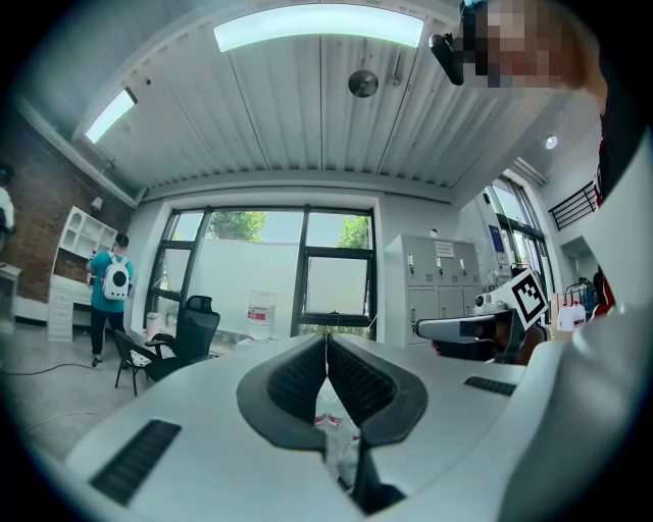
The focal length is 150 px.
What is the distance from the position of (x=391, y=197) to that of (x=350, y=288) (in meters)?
1.503

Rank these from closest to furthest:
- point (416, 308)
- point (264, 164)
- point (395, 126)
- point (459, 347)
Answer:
1. point (459, 347)
2. point (416, 308)
3. point (395, 126)
4. point (264, 164)

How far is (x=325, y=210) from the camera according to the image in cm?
242.4

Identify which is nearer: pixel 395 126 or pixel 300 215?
pixel 395 126

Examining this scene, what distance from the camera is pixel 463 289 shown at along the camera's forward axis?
4.091ft

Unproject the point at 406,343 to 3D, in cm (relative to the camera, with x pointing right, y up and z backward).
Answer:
(66.0, -69.9, -111.0)

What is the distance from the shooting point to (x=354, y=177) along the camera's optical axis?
2067 millimetres

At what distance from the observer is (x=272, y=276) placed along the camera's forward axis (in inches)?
83.91

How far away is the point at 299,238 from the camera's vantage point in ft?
7.558

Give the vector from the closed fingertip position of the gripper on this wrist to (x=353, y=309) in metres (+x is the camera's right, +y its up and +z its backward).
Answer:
(0.351, -0.633, -1.926)

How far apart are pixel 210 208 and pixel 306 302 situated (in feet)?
8.090

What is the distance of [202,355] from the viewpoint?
47.16 inches

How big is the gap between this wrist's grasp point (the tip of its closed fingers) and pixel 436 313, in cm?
150.8

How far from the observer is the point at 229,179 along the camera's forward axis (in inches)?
79.60

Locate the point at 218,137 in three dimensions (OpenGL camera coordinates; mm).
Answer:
(-1407, 1594, -1432)

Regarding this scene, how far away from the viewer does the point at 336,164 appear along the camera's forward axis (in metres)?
1.995

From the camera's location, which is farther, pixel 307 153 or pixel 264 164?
pixel 264 164

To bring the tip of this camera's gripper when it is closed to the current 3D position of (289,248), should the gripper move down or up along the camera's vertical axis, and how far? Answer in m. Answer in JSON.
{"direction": "up", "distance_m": 0.222}

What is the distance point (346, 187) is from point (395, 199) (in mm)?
774

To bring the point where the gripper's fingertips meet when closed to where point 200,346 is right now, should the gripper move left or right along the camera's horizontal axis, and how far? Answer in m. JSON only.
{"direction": "left", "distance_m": 1.375}

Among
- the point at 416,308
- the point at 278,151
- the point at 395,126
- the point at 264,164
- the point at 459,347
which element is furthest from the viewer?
the point at 264,164

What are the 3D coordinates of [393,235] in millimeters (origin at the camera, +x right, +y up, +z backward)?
(900, 336, -1994)

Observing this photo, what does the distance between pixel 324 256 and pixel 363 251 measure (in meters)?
0.570

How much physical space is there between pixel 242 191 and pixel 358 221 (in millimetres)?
1905

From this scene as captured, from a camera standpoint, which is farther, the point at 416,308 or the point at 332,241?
the point at 332,241

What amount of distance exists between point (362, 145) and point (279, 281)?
7.048 feet

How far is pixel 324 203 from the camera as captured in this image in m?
2.324
